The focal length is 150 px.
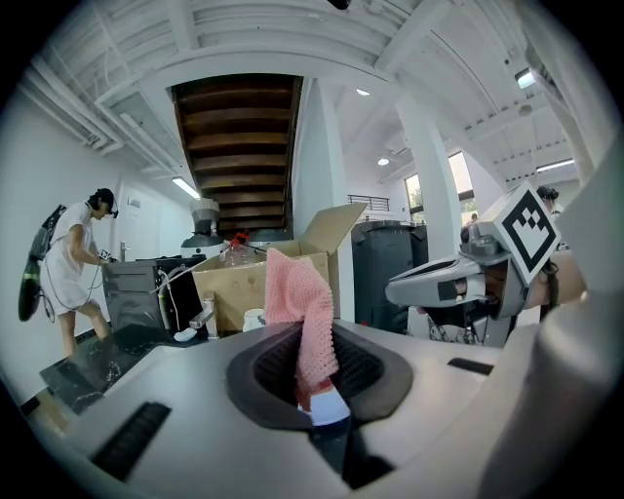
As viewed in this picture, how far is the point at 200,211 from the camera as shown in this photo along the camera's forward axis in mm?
1500

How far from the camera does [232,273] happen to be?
1.605 ft

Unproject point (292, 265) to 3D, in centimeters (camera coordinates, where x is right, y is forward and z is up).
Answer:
(-1.6, 11.7, -1.3)

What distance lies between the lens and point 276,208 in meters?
2.387

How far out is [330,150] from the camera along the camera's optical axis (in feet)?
2.845

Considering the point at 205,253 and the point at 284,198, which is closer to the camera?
the point at 205,253

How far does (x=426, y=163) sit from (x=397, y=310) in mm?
1253

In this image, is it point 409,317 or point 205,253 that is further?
point 205,253

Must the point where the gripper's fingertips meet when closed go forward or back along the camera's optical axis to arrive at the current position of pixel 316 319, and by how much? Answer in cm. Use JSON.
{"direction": "back", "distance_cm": 2.0}

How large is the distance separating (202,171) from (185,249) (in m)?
1.064

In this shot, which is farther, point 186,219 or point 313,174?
point 186,219

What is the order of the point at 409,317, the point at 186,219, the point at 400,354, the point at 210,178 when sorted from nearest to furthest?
the point at 400,354 < the point at 409,317 < the point at 210,178 < the point at 186,219

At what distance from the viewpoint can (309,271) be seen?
0.113 metres

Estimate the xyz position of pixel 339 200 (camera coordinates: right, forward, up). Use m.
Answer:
(0.160, 0.860, 0.300)

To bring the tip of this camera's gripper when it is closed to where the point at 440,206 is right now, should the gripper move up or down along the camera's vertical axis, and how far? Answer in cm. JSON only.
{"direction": "up", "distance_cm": 39.9}

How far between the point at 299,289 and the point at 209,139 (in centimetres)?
212.7

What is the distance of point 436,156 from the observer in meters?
0.873

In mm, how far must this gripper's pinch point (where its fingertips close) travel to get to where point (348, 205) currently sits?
671

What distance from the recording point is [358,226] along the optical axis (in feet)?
3.386

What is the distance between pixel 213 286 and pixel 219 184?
6.091ft

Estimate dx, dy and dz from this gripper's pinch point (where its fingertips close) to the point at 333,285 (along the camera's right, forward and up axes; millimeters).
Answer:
(123, 804, -172)

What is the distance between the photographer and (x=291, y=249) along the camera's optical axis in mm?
1062

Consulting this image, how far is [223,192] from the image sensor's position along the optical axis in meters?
1.941

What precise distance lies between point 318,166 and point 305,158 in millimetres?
493

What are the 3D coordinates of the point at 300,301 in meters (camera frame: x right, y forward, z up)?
(-0.009, 0.104, -0.038)

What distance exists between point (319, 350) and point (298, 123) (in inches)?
93.18

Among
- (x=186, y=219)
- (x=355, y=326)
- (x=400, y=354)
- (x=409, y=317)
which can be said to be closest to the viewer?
(x=400, y=354)
